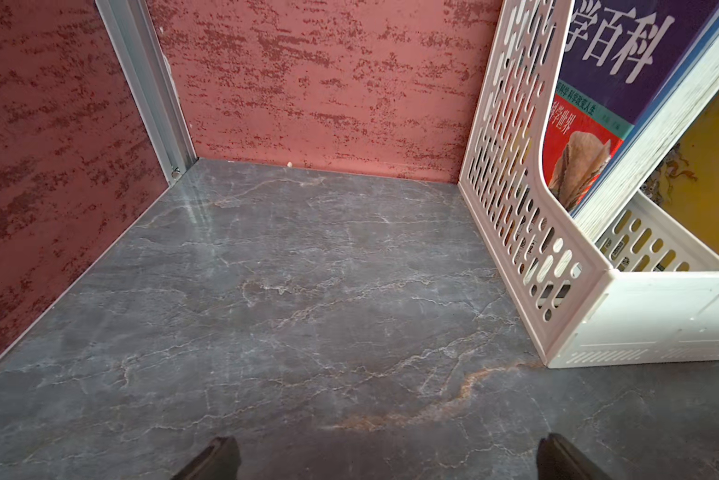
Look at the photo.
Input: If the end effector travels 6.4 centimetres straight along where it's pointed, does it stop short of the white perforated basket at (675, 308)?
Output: yep
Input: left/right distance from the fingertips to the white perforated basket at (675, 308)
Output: right 18.2 centimetres
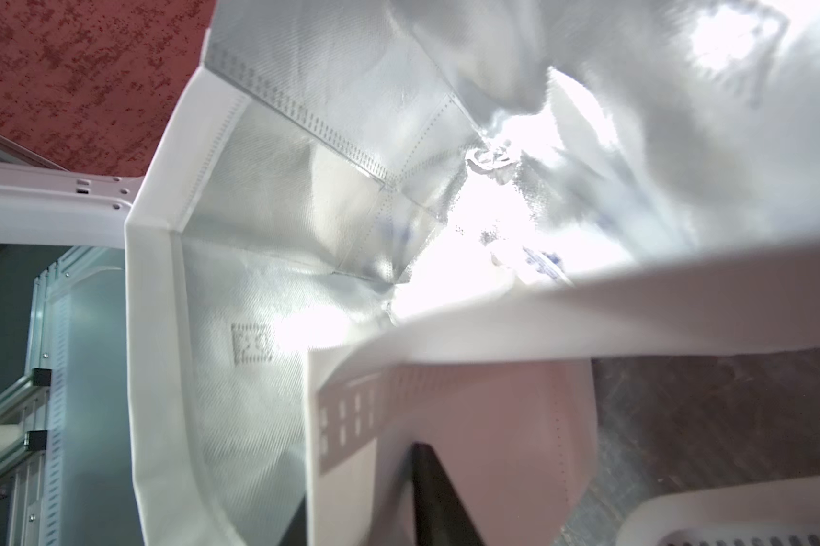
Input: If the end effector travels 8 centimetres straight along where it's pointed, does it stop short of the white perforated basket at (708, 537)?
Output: nope
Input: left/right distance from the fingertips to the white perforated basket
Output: right 22.8 centimetres
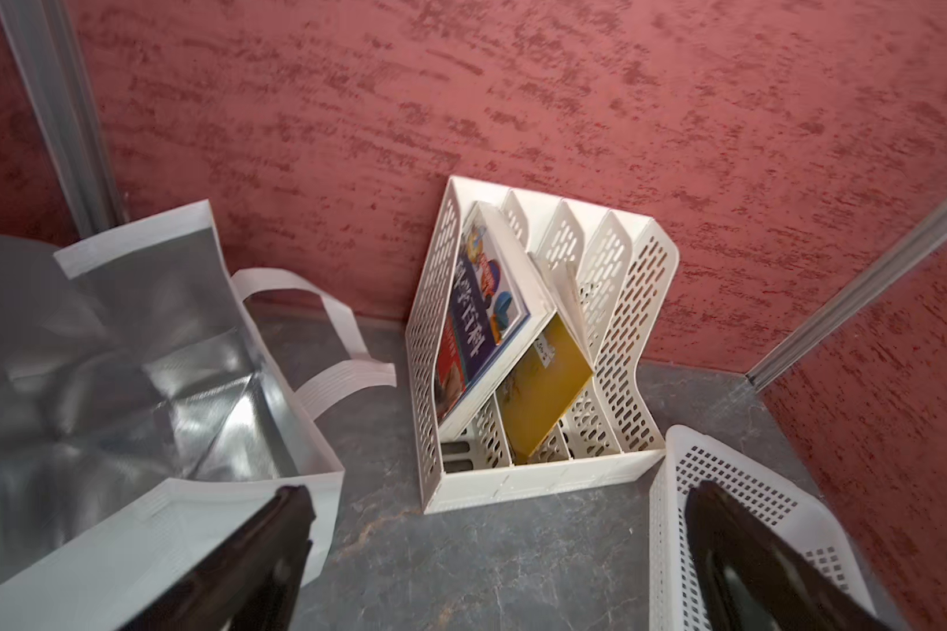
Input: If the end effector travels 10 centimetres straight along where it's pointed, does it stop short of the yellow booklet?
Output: yep
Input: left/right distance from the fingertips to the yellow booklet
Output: right 5.0 centimetres
